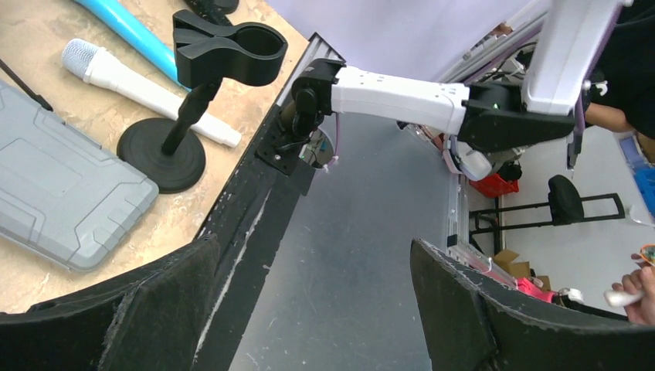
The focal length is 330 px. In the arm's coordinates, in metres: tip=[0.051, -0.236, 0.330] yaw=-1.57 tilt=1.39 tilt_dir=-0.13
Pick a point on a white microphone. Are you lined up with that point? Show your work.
White microphone: at (89, 62)
Where the gripper would land if lowered vertically: (158, 321)
Gap right in the image ~ -0.151 m
Gap up in the image ~ 0.276 m
Image right, in the arm's axes = (cos(yaw), sin(yaw)) = (cos(-1.57), sin(-1.57)) = (0.001, -1.000)
Image up, in the arm's axes = (-sin(yaw), cos(yaw)) = (1.000, 0.001)
Move = gap right * image right + gap up * image up = -0.151 * (0.001, -1.000) + 0.276 * (1.000, 0.001) = (0.276, 0.151) m
Goal = tip + move = (0.051, -0.236) + (0.276, 0.151) = (0.327, -0.085) m
Distance to move = sqrt(0.276**2 + 0.151**2) = 0.315 m
Lined up (within 0.02 m)? 0.315 >= 0.02, so no
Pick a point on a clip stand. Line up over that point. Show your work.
Clip stand: at (235, 52)
Where the gripper would land if lowered vertically: (158, 321)
Gap right in the image ~ -0.031 m (measured in the arm's xy plane; from this camera angle, the point appears right of the landing spot)
Gap up in the image ~ 0.189 m
Image right, in the arm's axes = (cos(yaw), sin(yaw)) = (cos(-1.57), sin(-1.57)) = (0.001, -1.000)
Image up, in the arm's axes = (-sin(yaw), cos(yaw)) = (1.000, 0.001)
Move = gap right * image right + gap up * image up = -0.031 * (0.001, -1.000) + 0.189 * (1.000, 0.001) = (0.189, 0.031) m
Goal = tip + move = (0.051, -0.236) + (0.189, 0.031) = (0.240, -0.205) m
Distance to move = sqrt(0.189**2 + 0.031**2) = 0.192 m
Lined up before the move (within 0.02 m)? 0.192 >= 0.02, so no
